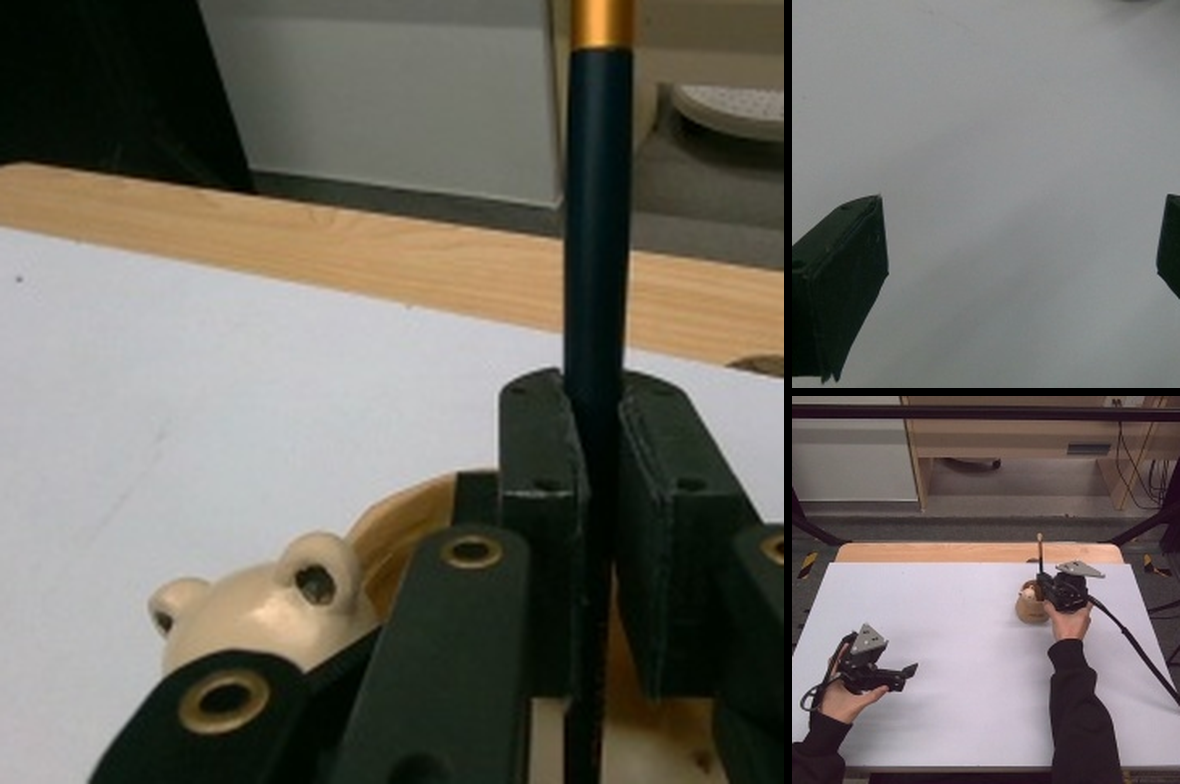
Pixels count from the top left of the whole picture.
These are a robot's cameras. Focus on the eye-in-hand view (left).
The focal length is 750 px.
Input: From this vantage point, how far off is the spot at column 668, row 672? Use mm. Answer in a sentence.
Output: The distance between the lens and the spot at column 668, row 672 is 77 mm.
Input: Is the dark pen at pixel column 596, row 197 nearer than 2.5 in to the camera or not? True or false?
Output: false
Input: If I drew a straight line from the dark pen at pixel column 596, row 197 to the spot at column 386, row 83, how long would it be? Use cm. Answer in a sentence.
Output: In the real scene, the dark pen at pixel column 596, row 197 and the spot at column 386, row 83 are separated by 146.1 cm, point to point.
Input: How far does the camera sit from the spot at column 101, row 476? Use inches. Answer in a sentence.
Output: The camera sees the spot at column 101, row 476 at a depth of 10.7 in.
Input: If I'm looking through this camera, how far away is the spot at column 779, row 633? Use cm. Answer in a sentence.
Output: In camera coordinates, the spot at column 779, row 633 has a depth of 5.8 cm.
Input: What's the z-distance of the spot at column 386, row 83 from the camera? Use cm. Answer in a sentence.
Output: The distance between the lens and the spot at column 386, row 83 is 143.5 cm.
